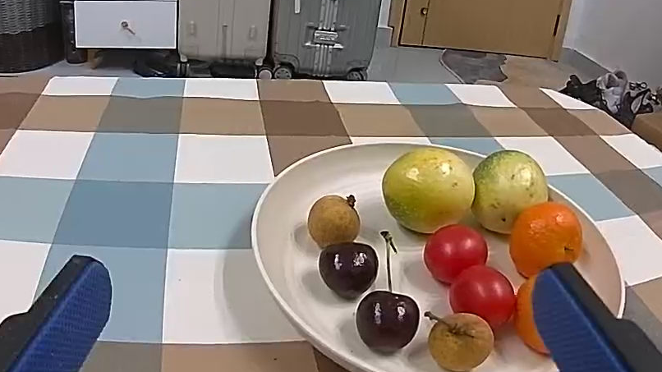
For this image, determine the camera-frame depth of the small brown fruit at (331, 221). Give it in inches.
11.3 inches

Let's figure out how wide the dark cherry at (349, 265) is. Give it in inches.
1.2 inches

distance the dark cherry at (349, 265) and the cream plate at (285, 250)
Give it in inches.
1.7 inches

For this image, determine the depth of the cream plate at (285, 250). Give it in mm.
288 millimeters

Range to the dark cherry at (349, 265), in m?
0.262 meters

